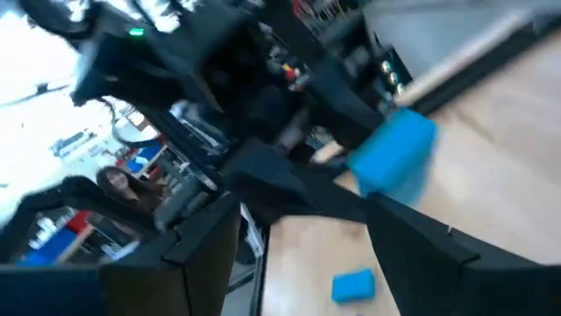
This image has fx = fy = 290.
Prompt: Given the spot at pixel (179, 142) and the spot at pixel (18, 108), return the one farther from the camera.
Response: spot at pixel (18, 108)

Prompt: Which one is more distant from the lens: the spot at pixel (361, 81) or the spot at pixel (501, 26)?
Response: spot at pixel (501, 26)

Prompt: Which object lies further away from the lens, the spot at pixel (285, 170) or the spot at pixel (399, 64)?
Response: spot at pixel (399, 64)

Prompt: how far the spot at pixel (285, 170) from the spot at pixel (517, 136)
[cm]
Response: 42.8

